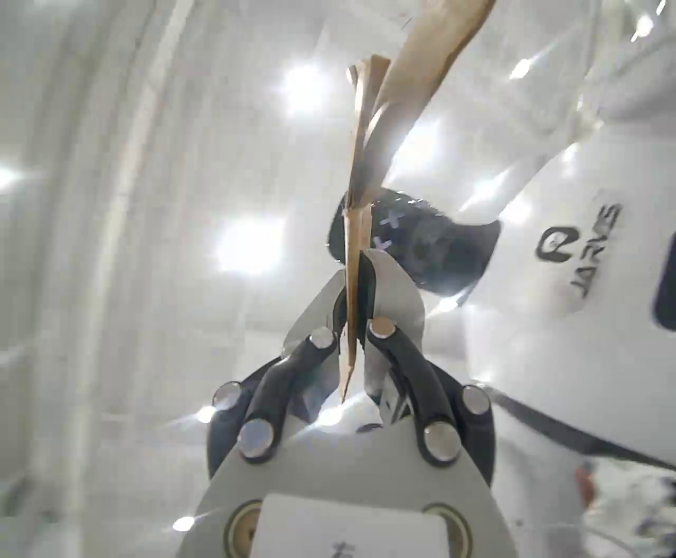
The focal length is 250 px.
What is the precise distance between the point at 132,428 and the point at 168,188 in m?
4.017

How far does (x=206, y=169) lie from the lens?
3.485 meters

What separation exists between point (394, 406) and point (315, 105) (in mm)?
3925

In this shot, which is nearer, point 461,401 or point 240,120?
point 461,401

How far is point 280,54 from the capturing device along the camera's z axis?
3.070 metres

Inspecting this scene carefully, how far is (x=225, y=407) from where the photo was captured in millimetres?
66

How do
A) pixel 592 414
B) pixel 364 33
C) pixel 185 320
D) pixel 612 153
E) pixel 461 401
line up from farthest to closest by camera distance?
pixel 185 320, pixel 364 33, pixel 612 153, pixel 592 414, pixel 461 401

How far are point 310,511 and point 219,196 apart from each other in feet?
13.708

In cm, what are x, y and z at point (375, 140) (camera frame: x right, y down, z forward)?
(0.9, -3.9, 7.8)

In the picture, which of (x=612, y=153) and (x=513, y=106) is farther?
(x=513, y=106)

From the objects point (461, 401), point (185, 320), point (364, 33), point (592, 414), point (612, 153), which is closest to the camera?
point (461, 401)

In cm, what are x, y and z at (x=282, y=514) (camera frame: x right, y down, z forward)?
(-1.2, 4.6, 4.3)

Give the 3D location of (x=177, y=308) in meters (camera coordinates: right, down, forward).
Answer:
(-2.490, 0.632, 3.531)

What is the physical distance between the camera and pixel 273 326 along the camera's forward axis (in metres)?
3.959

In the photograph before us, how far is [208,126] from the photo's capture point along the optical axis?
329.6 centimetres

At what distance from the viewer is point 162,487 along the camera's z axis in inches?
145.37

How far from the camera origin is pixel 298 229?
394.1 centimetres

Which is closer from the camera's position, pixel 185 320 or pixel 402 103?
pixel 402 103

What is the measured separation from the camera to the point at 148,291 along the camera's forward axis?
3344 millimetres

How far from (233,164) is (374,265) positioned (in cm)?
403.4

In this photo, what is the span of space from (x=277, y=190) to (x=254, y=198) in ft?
1.204

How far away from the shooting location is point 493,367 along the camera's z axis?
0.254 meters

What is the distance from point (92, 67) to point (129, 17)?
664 millimetres
